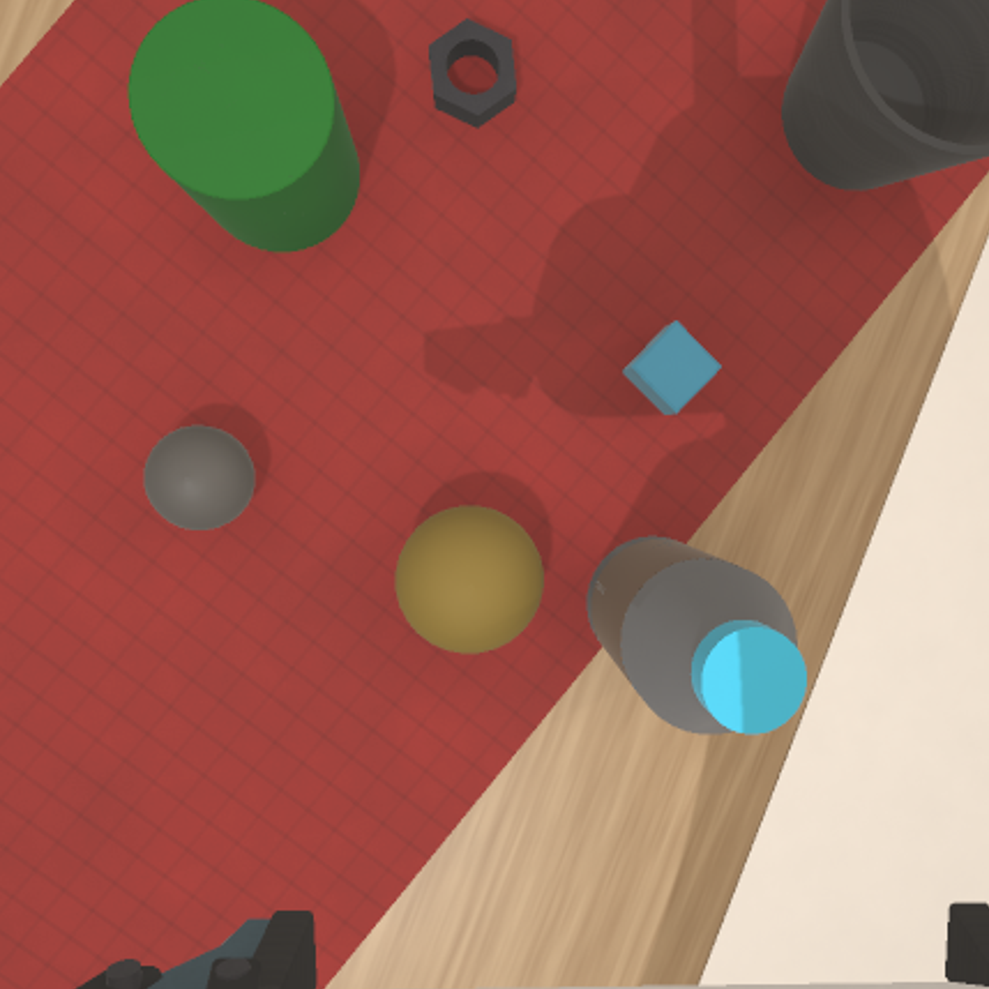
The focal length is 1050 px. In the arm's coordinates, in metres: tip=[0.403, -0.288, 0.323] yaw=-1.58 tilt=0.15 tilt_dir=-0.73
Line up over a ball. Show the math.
Ball: pixel (469, 579)
Spot straight below the gripper: (522, 637)
Gap right in the image ≈ -0.022 m
Gap up in the image ≈ 0.032 m
Image right, in the arm's axes = (cos(yaw), sin(yaw)) = (cos(-1.58), sin(-1.58)) = (-0.009, -1.000)
Image up, in the arm's axes = (-sin(yaw), cos(yaw)) = (1.000, -0.009)
Move = gap right × image right + gap up × image up = -0.022 × (-0.009, -1.000) + 0.032 × (1.000, -0.009) = (0.032, 0.022) m
Target = tip + move = (0.403, -0.288) + (0.032, 0.022) = (0.435, -0.266) m
Distance to move = √(0.032² + 0.022²) = 0.039 m
Lined up already (within 0.02 m)? 0.039 ≥ 0.02, so no
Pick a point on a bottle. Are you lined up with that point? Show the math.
Bottle: pixel (697, 637)
Spot straight below the gripper: (522, 637)
Gap right in the image ≈ 0.043 m
Gap up in the image ≈ 0.022 m
Image right, in the arm's axes = (cos(yaw), sin(yaw)) = (cos(-1.58), sin(-1.58)) = (-0.009, -1.000)
Image up, in the arm's axes = (-sin(yaw), cos(yaw)) = (1.000, -0.009)
Move = gap right × image right + gap up × image up = 0.043 × (-0.009, -1.000) + 0.022 × (1.000, -0.009) = (0.022, -0.043) m
Target = tip + move = (0.403, -0.288) + (0.022, -0.043) = (0.425, -0.331) m
Distance to move = √(0.022² + (-0.043)²) = 0.048 m
Lined up (within 0.02 m)? 0.048 ≥ 0.02, so no
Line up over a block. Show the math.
Block: pixel (672, 367)
Spot straight below the gripper: (522, 637)
Gap right in the image ≈ 0.058 m
Gap up in the image ≈ 0.110 m
Image right, in the arm's axes = (cos(yaw), sin(yaw)) = (cos(-1.58), sin(-1.58)) = (-0.009, -1.000)
Image up, in the arm's axes = (-sin(yaw), cos(yaw)) = (1.000, -0.009)
Move = gap right × image right + gap up × image up = 0.058 × (-0.009, -1.000) + 0.110 × (1.000, -0.009) = (0.109, -0.059) m
Target = tip + move = (0.403, -0.288) + (0.109, -0.059) = (0.512, -0.347) m
Distance to move = √(0.109² + (-0.059)²) = 0.124 m
Lined up already (within 0.02 m)? 0.124 ≥ 0.02, so no
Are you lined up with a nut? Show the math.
Nut: pixel (478, 47)
Spot straight below the gripper: (522, 637)
Gap right in the image ≈ -0.015 m
Gap up in the image ≈ 0.236 m
Image right, in the arm's axes = (cos(yaw), sin(yaw)) = (cos(-1.58), sin(-1.58)) = (-0.009, -1.000)
Image up, in the arm's axes = (-sin(yaw), cos(yaw)) = (1.000, -0.009)
Move = gap right × image right + gap up × image up = -0.015 × (-0.009, -1.000) + 0.236 × (1.000, -0.009) = (0.236, 0.013) m
Target = tip + move = (0.403, -0.288) + (0.236, 0.013) = (0.639, -0.275) m
Distance to move = √(0.236² + 0.013²) = 0.236 m
Lined up (within 0.02 m)? 0.236 ≥ 0.02, so no
